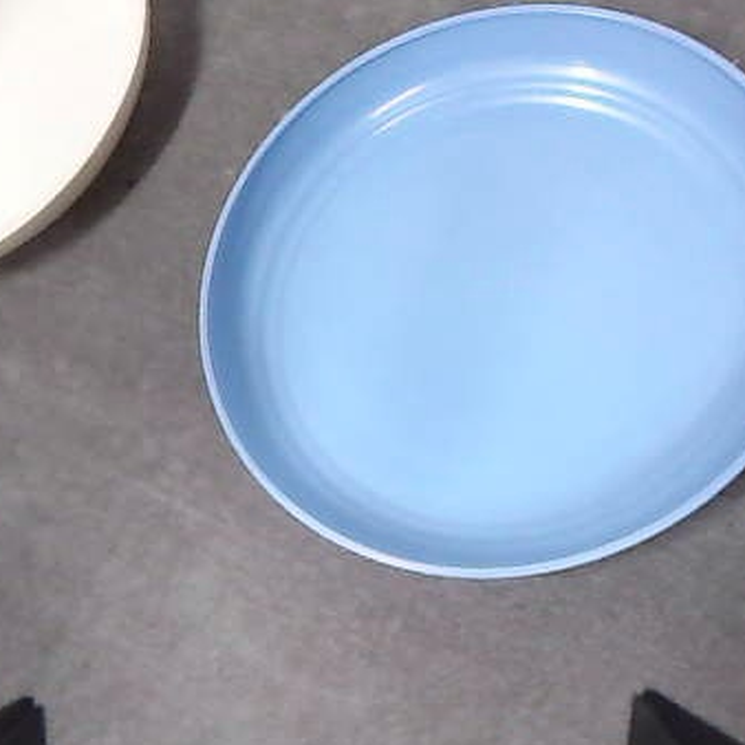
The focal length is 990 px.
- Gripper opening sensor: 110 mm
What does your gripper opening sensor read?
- My gripper opening sensor reads 110 mm.
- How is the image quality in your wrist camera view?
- Well lit, slightly soft
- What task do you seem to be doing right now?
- It's not clear, but the open gripper is over a surface with dishes, perhaps to pick one up or place something on it.
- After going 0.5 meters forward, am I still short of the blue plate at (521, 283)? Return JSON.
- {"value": false}
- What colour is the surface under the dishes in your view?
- Brownish grey
